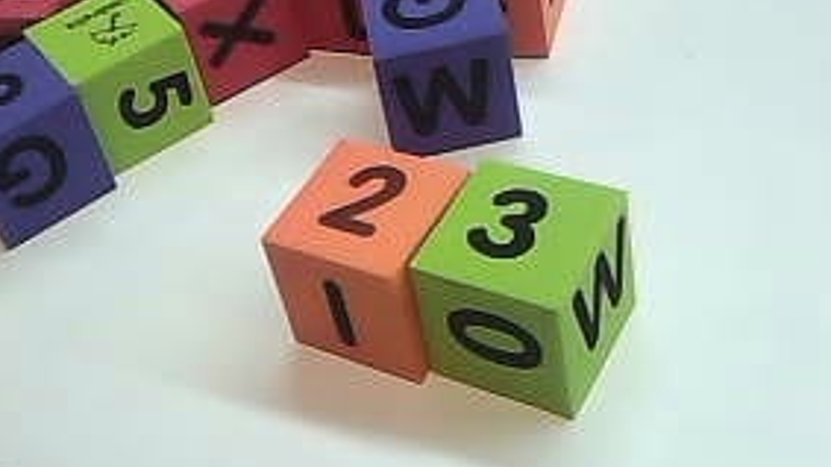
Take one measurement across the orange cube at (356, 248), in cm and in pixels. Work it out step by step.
Physical size ≈ 7.1 cm
Edges: (337, 355), (376, 144)
Size in pixels = √((376 - 337)² + (355 - 144)²) = 215 px
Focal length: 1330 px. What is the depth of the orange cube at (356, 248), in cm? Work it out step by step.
Depth = focal length · physical size / size in pixels = 1330 · 7.1 / 215 = 43.9 cm
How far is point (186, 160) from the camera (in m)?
0.542
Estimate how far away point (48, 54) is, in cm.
52.9
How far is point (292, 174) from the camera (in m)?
0.521
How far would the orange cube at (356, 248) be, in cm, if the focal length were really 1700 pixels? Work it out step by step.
Depth = focal length · physical size / size in pixels = 1700 · 7.1 / 215 = 56.1 cm
